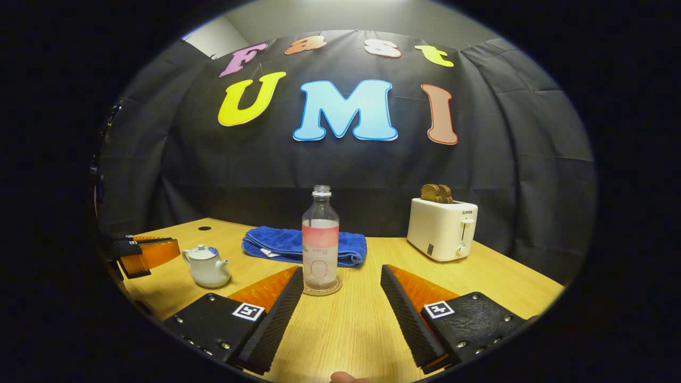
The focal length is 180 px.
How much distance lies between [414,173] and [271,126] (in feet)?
1.72

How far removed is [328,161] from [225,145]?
1.446 feet

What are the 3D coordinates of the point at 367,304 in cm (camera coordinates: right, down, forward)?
(4.0, 18.7, 21.0)

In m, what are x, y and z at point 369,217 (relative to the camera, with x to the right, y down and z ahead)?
(0.089, 0.078, 0.540)

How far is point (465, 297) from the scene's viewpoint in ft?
0.20

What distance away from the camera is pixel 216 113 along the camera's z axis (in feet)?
1.72

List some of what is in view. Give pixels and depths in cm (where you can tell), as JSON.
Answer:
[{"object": "toaster", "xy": [442, 229], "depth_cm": 32.0}, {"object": "teapot", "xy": [206, 266], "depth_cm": 17.9}, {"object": "blue towel", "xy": [290, 244], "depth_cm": 37.8}, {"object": "water bottle", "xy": [320, 244]}]

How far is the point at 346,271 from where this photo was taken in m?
0.32

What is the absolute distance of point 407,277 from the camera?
111 mm

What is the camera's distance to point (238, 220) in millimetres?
589

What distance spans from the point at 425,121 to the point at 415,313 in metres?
0.62

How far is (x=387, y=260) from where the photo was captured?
36.9 cm

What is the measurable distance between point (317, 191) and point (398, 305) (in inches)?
7.87

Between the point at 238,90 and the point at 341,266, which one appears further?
the point at 238,90

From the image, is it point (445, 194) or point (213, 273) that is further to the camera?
point (445, 194)

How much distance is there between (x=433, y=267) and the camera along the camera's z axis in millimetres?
313

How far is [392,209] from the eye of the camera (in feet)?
1.74

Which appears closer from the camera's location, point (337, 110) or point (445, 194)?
point (445, 194)
